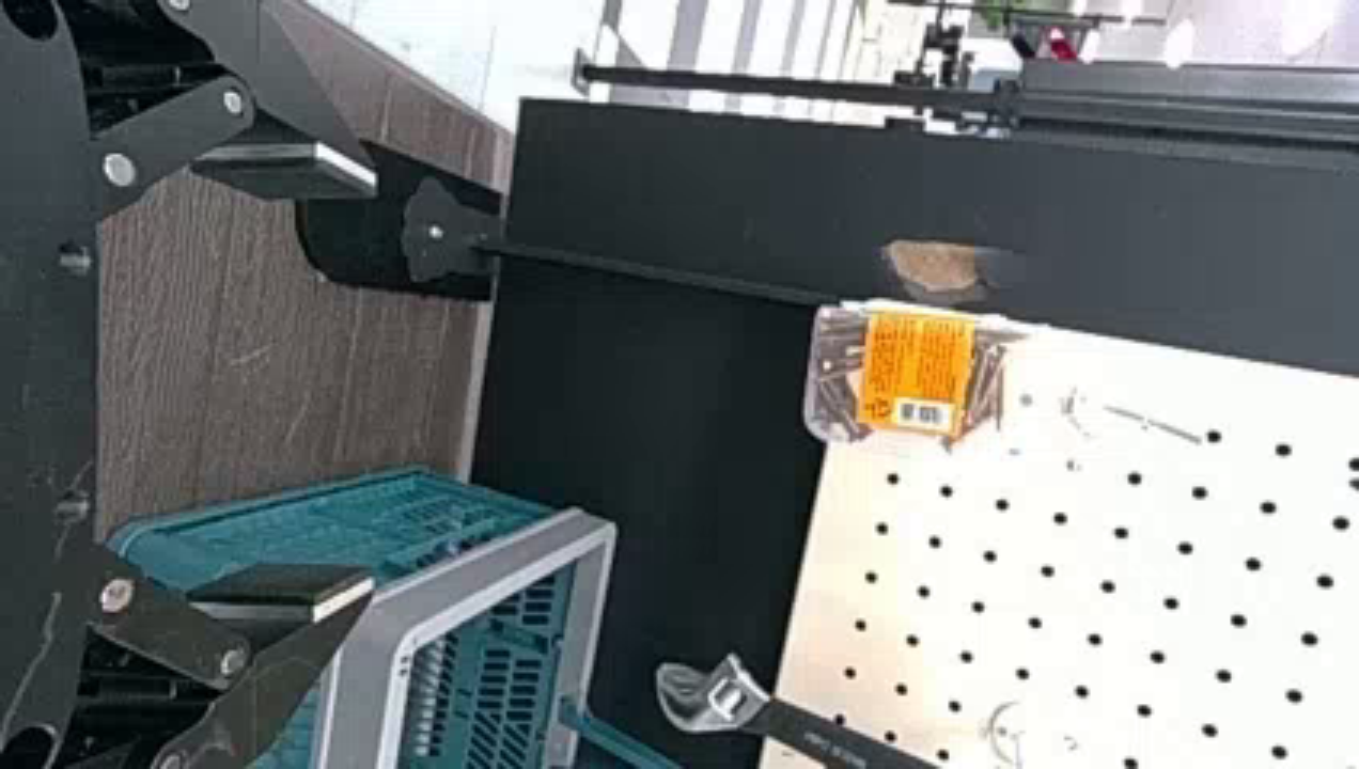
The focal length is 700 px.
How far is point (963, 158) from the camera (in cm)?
40.5
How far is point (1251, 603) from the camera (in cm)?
34.0
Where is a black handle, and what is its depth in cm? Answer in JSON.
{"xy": [790, 728], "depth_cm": 32.0}
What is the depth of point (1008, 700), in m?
0.38
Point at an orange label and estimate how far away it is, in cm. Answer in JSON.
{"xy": [918, 357], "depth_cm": 29.7}
